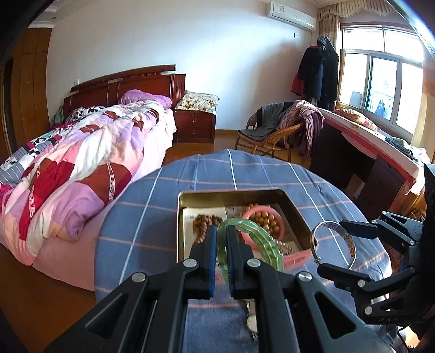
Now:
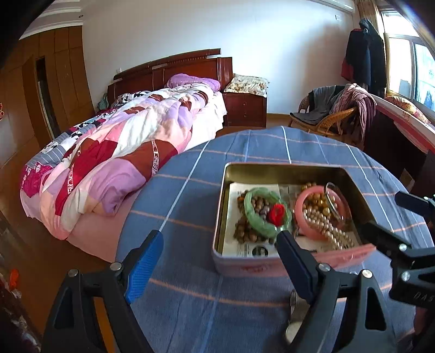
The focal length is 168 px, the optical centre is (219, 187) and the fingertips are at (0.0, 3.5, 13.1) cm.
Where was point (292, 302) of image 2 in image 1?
[247, 301]
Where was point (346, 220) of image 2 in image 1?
[285, 232]
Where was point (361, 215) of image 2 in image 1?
[298, 227]
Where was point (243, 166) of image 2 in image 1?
[194, 194]
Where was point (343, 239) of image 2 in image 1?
[284, 248]
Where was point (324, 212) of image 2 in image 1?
[265, 227]
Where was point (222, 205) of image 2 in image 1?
[179, 228]
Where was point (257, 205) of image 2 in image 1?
[208, 227]
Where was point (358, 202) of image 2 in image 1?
[295, 216]
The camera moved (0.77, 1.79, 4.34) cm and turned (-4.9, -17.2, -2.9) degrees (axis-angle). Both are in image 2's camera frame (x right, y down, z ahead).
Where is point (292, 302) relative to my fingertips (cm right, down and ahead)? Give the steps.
Match in image 1: (247, 301)
Lens distortion: too large to triangulate
Estimated depth ≈ 12.8 cm
Right of the camera ≈ 7.4 cm
Down from the camera ≈ 11.6 cm
From the fingertips = (right, down, depth) - fingertips = (7.4, 11.6, 12.8) - (0.0, 3.5, 13.1) = (7.4, 8.1, -0.3) cm
Between the fingers? no
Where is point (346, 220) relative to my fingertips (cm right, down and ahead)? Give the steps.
Match in image 1: (285, 232)
Lens distortion: too large to triangulate
Estimated depth ≈ 18.8 cm
Right of the camera ≈ 18.4 cm
Down from the camera ≈ 4.8 cm
From the fingertips = (right, down, depth) - fingertips = (18.4, 4.8, 18.8) - (0.0, 3.5, 13.1) = (18.4, 1.3, 5.7) cm
Between the fingers? no
